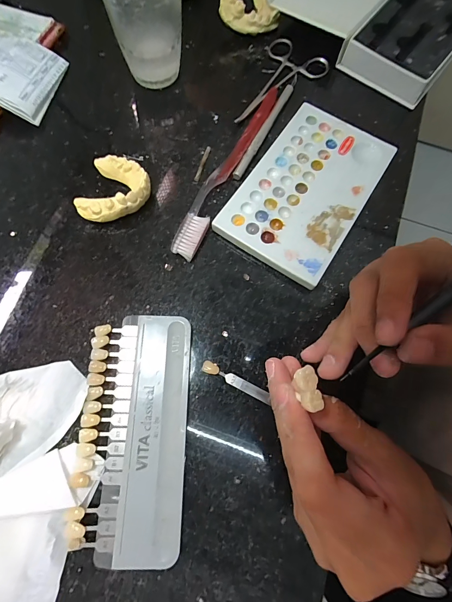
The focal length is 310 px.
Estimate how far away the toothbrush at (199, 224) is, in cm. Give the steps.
Edge pixels: (272, 88), (182, 257)
Actual span across the line of sight ≈ 16.4 cm
Span in pixels = √((272 - 182)² + (257 - 88)²) = 191 px
Depth = focal length × actual span / span in pixels = 310 × 16.4 / 191 = 26.6 cm
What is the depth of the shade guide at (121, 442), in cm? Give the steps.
Edge pixels: (137, 316), (121, 570)
Actual span across the line of sight ≈ 16.5 cm
Span in pixels = √((137 - 121)² + (570 - 316)²) = 255 px
Depth = focal length × actual span / span in pixels = 310 × 16.5 / 255 = 20.1 cm
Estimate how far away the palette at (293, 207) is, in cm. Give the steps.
Edge pixels: (344, 121), (259, 261)
Actual span across the line of sight ≈ 13.7 cm
Span in pixels = √((344 - 259)² + (261 - 121)²) = 164 px
Depth = focal length × actual span / span in pixels = 310 × 13.7 / 164 = 25.9 cm
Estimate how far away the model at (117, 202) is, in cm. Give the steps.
Edge pixels: (74, 199), (148, 198)
Actual span across the line of sight ≈ 6.0 cm
Span in pixels = √((148 - 74)² + (199 - 198)²) = 74 px
Depth = focal length × actual span / span in pixels = 310 × 6.0 / 74 = 25.1 cm
